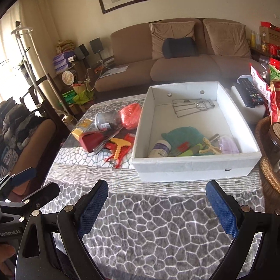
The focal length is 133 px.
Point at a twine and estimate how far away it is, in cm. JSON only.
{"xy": [129, 115], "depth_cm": 47.1}
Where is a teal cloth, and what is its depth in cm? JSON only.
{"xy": [181, 132], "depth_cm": 42.8}
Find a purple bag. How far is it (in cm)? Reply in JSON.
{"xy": [228, 145], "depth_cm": 35.2}
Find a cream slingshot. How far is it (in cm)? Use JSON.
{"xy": [209, 146], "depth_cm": 37.0}
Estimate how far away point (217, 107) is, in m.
0.524
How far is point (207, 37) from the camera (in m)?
1.099
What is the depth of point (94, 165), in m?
0.447
